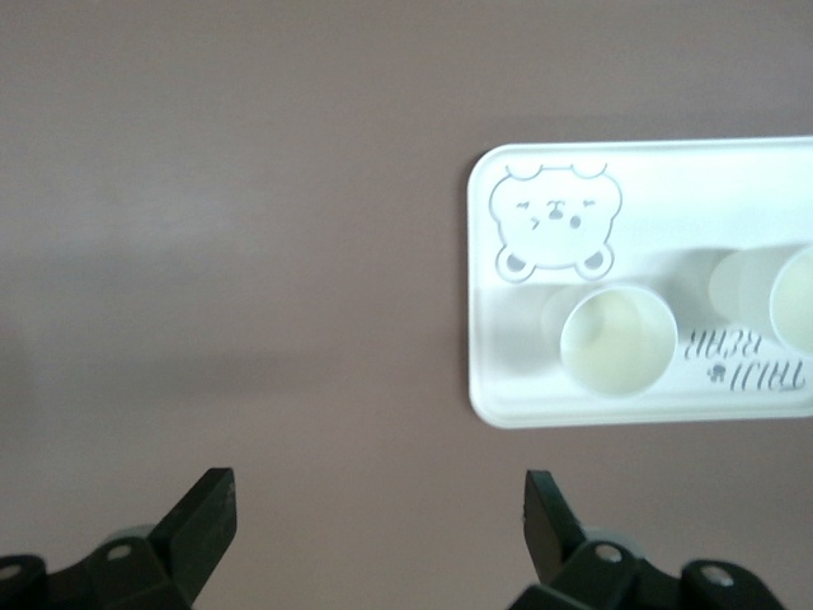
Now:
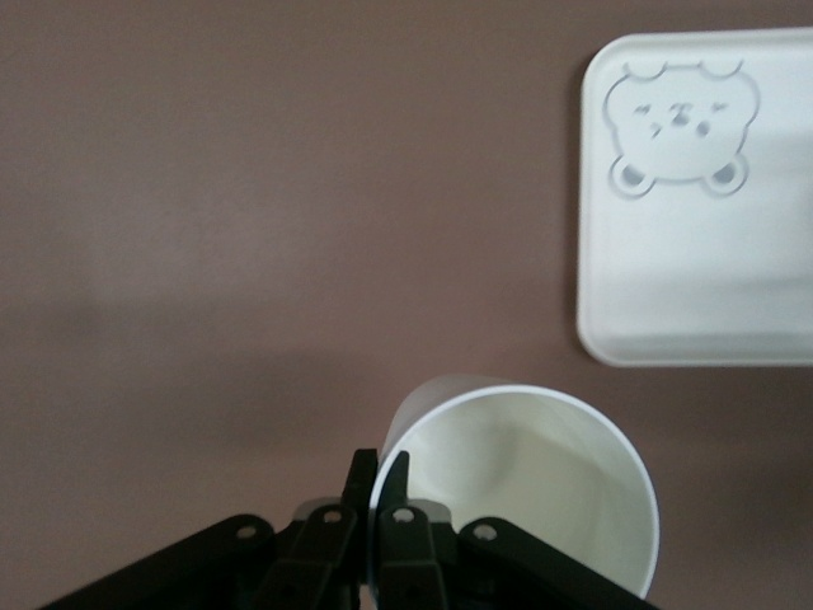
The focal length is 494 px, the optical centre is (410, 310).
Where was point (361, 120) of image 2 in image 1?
[271, 215]
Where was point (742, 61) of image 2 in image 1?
[606, 164]
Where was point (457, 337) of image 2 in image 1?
[367, 404]
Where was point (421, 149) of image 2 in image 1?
[327, 241]
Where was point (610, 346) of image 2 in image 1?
[498, 410]
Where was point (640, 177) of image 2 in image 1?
[522, 264]
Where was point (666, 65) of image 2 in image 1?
[542, 167]
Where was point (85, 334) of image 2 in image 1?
[26, 411]
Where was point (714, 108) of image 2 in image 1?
[584, 204]
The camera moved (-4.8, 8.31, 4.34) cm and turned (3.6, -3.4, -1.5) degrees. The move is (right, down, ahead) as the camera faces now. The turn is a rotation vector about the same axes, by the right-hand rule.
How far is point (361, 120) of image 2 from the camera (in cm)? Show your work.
Same point in image 1: (271, 215)
Lens distortion: small
Corrected for the turn = (271, 215) rotated by (-3.6, 3.4, 1.5) degrees = (305, 245)
Parallax in y = 245 − 120 = 125 px
Pixels from centre = 245 − 310 = -65 px
Depth = (focal length × move down − pixels from centre × move ahead) ÷ parallax = (494 × 8.31 − (-65) × 4.34) ÷ 125 = (4105.14 − (-282.1)) ÷ 125 = 4387.24 ÷ 125 = 35.1 cm
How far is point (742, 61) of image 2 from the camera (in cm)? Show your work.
Same point in image 1: (606, 164)
Lens distortion: small
Corrected for the turn = (606, 164) rotated by (-3.6, 3.4, 1.5) degrees = (641, 199)
Parallax in y = 199 − 61 = 138 px
Pixels from centre = 199 − 310 = -111 px
Depth = (focal length × move down − pixels from centre × move ahead) ÷ parallax = (494 × 8.31 − (-111) × 4.34) ÷ 138 = (4105.14 − (-481.74)) ÷ 138 = 4586.88 ÷ 138 = 33.2 cm
